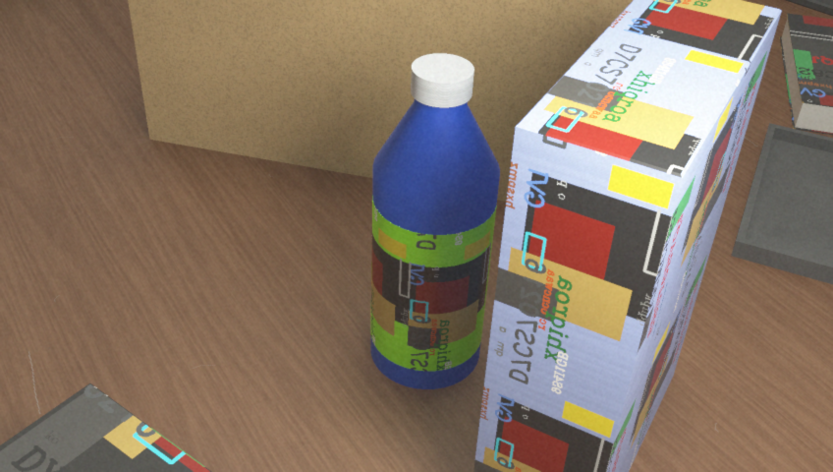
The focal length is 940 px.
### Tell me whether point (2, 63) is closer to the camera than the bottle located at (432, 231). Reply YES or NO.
NO

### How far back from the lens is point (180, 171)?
698 mm

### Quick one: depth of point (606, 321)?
350 mm

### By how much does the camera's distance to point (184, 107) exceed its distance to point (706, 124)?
377 mm

